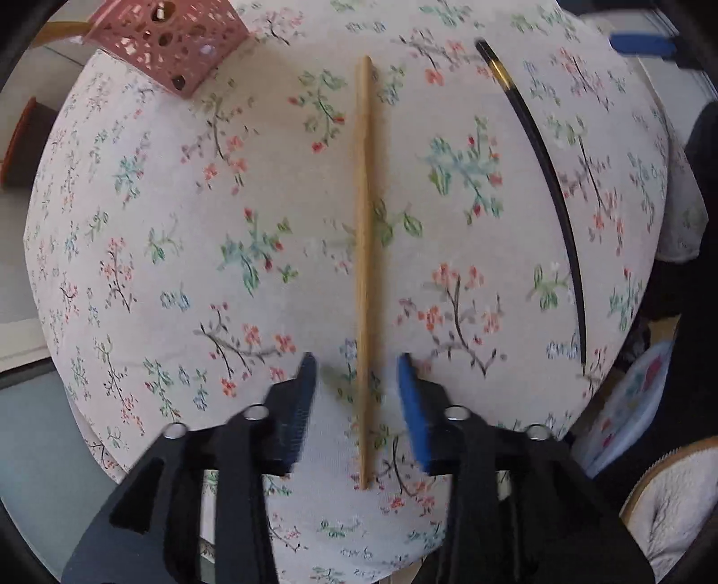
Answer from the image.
Q1. Please compute the straight-line distance between pixel (553, 206) and pixel (367, 276). In mm, please. A rough figure will do. Don't use digits.
A1. One hundred ten millimetres

Q2. Guess how far pixel (517, 125) is from the lens. In mm, please. A rough figure will do. Don't use digits.
A2. One hundred sixteen millimetres

Q3. Estimate the distance from the camera to pixel (510, 102). In mm, please. A rough figure will do. Don't use digits.
A3. One hundred fourteen millimetres

